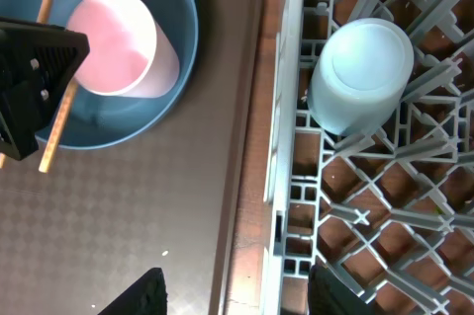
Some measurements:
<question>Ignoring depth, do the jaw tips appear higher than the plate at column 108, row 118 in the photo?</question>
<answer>No</answer>
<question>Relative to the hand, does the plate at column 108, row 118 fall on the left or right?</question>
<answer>Left</answer>
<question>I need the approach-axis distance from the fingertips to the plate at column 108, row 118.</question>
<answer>25 centimetres</answer>
